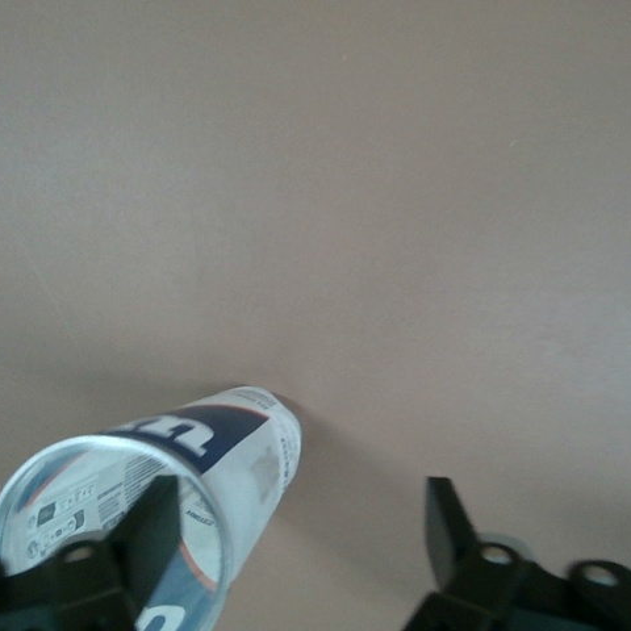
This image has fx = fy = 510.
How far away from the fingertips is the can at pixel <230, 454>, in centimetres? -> approx. 5.5 centimetres
